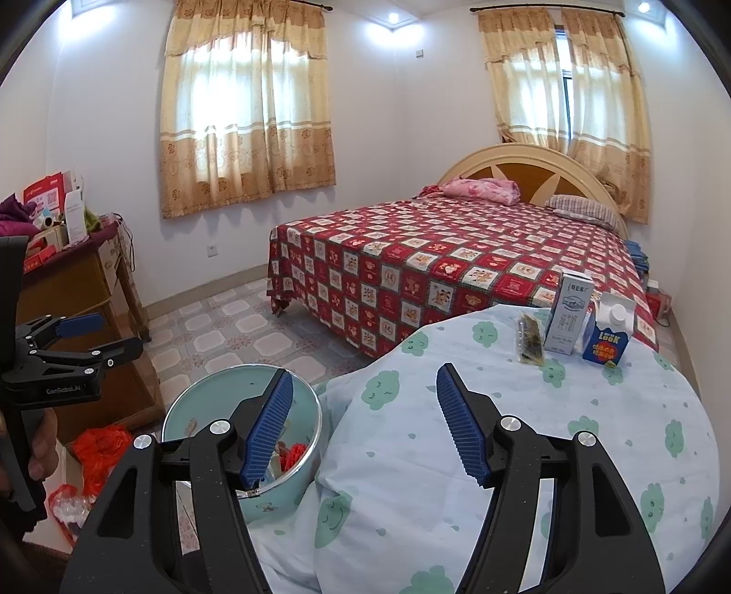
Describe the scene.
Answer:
This is a bright bedroom with white walls, patterned floor tiles and two curtained windows. A large bed with a patterned cover stands toward the back, and a cloth-covered surface with a few packages on it is in front. Black gripper fingers reach in from the bottom, and part of another device and a hand show at the left.
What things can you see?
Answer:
I can see a bed, pillows, curtains, a wooden cabinet, a round tub, a cloth-covered surface, two cartons, a small clear packet, red plastic bags and black gripper fingers.
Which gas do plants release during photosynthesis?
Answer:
Oxygen
Say which is nearer to the lens: the point at (x=530, y=338) or the spot at pixel (x=194, y=295).
Answer:
point at (x=530, y=338)
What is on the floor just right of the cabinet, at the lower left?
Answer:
It is a round, pale green tub with a few items inside.
